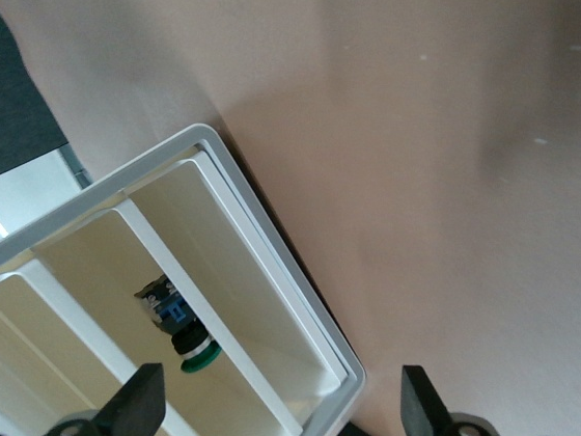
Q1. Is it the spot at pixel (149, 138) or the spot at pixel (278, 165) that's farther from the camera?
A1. the spot at pixel (149, 138)

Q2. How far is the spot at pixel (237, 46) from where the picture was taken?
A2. 25.6cm

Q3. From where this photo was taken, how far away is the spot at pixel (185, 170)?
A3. 32.6cm

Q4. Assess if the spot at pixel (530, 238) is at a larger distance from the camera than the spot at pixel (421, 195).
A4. nope

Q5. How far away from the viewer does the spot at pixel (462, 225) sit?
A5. 20.6cm

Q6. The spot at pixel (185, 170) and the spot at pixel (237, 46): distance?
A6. 11.1cm

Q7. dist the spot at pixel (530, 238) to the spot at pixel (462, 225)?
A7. 3.4cm

